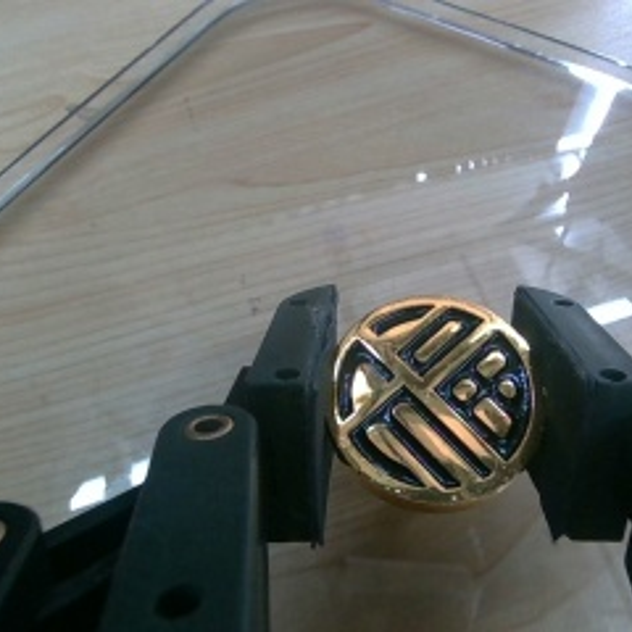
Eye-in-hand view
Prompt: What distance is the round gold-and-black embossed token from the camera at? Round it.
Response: 3 inches

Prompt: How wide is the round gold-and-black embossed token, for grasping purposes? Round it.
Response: 1 inch

